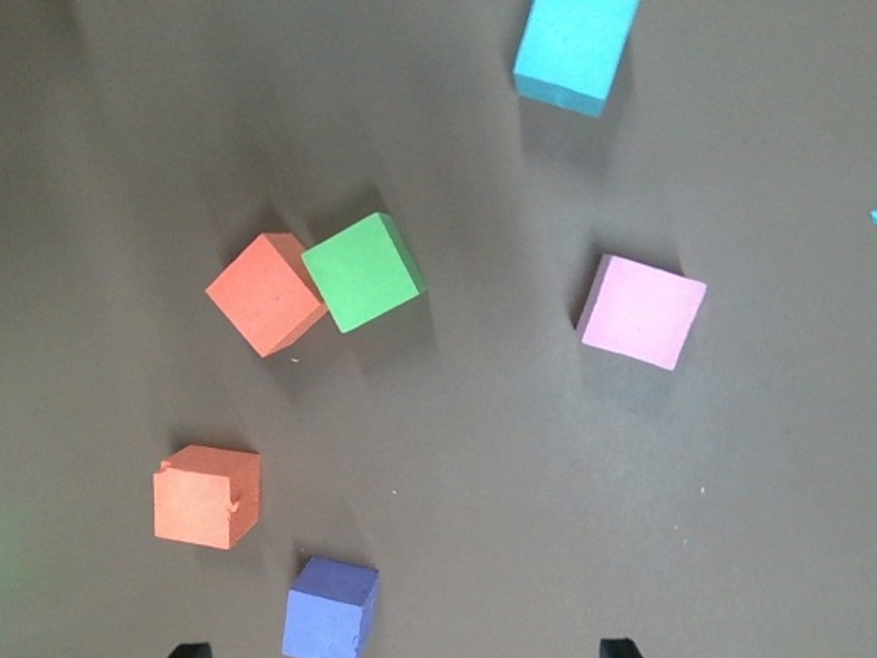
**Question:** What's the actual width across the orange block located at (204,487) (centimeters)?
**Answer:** About 7.9 centimeters.

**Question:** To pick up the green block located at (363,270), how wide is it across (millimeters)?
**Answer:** About 65 millimeters.

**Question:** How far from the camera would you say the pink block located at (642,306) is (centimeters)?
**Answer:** About 41.5 centimeters.

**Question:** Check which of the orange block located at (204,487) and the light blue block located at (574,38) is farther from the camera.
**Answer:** The orange block.

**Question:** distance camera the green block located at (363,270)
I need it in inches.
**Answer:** About 17.1 inches.

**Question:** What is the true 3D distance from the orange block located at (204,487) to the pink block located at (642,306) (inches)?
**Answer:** About 13.2 inches.

